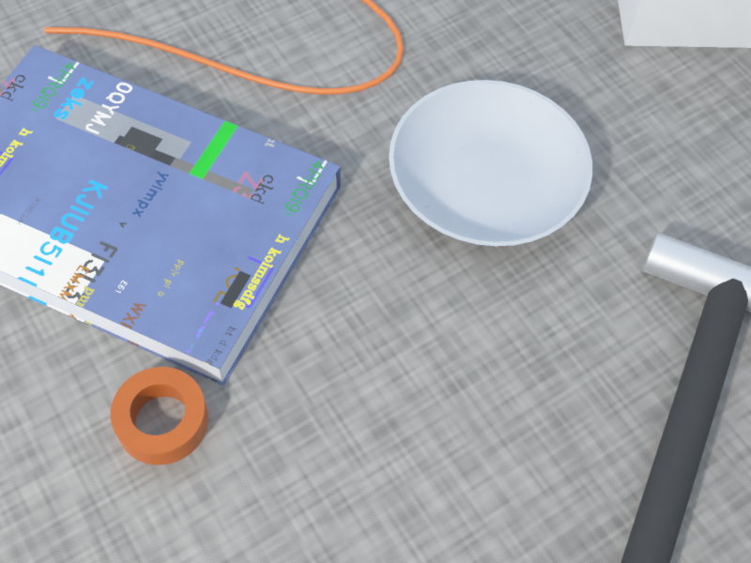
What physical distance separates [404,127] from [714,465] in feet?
0.964

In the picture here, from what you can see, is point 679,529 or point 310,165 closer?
point 679,529

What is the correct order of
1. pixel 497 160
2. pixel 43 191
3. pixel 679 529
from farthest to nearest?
pixel 497 160 → pixel 43 191 → pixel 679 529

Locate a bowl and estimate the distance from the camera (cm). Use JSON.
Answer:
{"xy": [490, 162], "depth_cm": 70.8}

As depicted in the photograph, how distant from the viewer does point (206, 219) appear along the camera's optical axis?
25.77 inches

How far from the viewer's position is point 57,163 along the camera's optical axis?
0.673m

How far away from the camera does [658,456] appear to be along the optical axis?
1.943 ft

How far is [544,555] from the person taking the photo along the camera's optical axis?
0.581 metres

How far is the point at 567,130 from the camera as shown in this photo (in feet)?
2.303

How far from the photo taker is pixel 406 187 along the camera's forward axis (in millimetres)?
679

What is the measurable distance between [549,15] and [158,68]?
0.296 meters

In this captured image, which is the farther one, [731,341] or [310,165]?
[310,165]

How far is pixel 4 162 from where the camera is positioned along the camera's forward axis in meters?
0.672

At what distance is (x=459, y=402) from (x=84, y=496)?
227 mm

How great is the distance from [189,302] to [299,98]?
0.192 m

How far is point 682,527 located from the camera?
1.938 feet

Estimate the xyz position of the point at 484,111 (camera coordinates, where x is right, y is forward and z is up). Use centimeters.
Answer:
(7.7, 72.0, 11.9)

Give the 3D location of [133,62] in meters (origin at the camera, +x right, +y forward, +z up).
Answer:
(-0.176, 0.749, 0.160)
